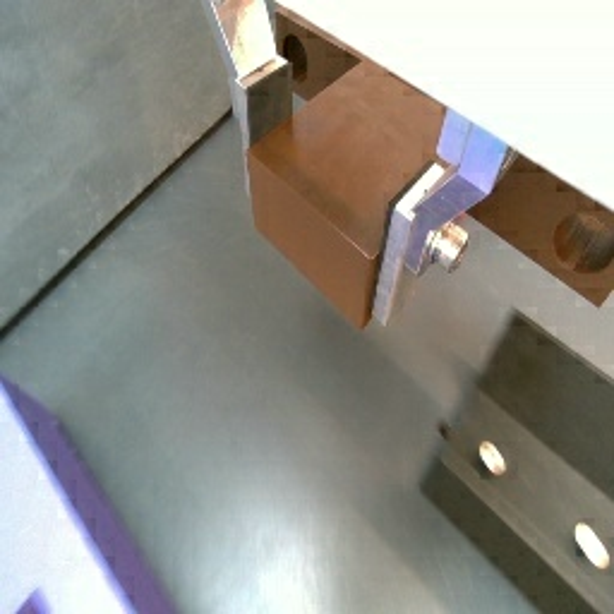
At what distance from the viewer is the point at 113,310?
0.910 feet

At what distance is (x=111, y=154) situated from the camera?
30.1cm

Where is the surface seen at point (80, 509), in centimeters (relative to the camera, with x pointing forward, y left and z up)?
(17.4, 10.3, -7.0)

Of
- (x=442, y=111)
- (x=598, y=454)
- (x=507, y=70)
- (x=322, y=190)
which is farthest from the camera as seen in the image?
(x=598, y=454)

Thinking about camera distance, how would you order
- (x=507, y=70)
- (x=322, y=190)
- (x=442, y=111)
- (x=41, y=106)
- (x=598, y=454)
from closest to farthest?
(x=507, y=70), (x=322, y=190), (x=442, y=111), (x=598, y=454), (x=41, y=106)

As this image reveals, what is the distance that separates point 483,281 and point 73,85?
0.32 meters

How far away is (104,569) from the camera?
0.16 metres

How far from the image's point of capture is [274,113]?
15.7 cm

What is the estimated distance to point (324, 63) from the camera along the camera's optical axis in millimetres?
204

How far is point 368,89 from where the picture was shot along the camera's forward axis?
170 millimetres

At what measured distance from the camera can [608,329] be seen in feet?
0.77

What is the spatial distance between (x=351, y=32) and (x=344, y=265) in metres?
0.07

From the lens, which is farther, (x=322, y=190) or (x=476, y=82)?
(x=322, y=190)

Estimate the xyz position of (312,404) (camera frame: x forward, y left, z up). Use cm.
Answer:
(23.4, -0.8, -4.4)

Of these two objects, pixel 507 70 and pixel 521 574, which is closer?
pixel 507 70

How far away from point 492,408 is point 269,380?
134 millimetres

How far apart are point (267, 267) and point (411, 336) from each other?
0.11 meters

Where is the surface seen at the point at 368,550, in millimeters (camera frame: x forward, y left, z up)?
(198, -36, -96)

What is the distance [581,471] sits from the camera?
197mm

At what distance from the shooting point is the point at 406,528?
0.659 ft

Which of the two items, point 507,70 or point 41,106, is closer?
point 507,70

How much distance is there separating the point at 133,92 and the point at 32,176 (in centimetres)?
9.1
